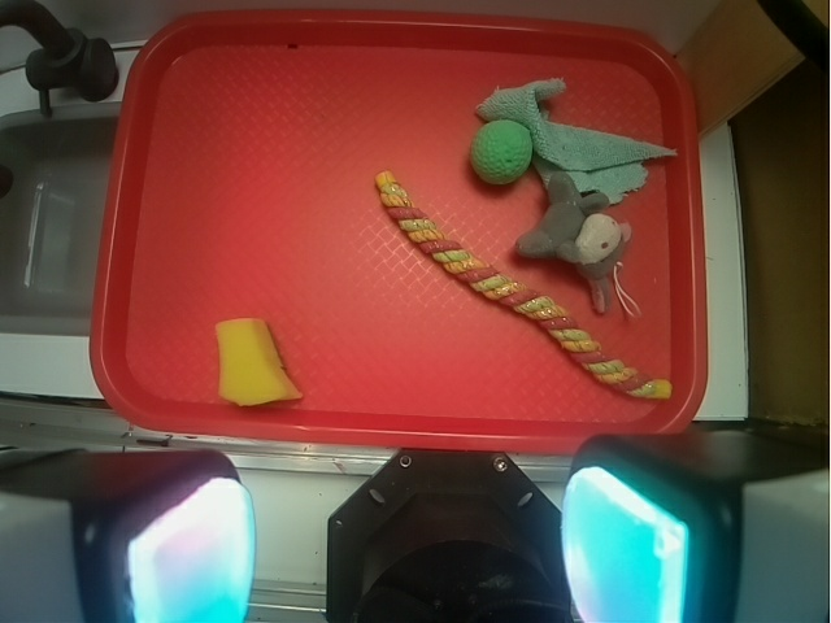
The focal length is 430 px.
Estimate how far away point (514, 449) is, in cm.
26.9
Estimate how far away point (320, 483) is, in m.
0.287
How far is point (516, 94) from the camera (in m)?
0.271
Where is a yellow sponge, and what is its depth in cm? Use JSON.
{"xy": [253, 366], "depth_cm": 26.0}
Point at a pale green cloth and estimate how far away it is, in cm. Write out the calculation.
Pixel: (571, 135)
Edge pixels: (498, 90), (645, 183)
Size in pixels = √((645 - 498)² + (183 - 90)²) = 174 px
Real size ≈ 12.2 cm
Distance = focal length · real size / size in pixels = 430 · 12.2 / 174 = 30.1 cm
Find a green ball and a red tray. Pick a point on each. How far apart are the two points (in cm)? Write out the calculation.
Green ball: at (501, 151), depth ≈ 26.1 cm
Red tray: at (259, 157), depth ≈ 30.8 cm
Gap in the image plane ≈ 16.6 cm
Depth gap = 30.8 - 26.1 = 4.7 cm
Distance = √(gap in the image plane² + depth gap²) = √(16.6² + 4.7²) = 17.3 cm
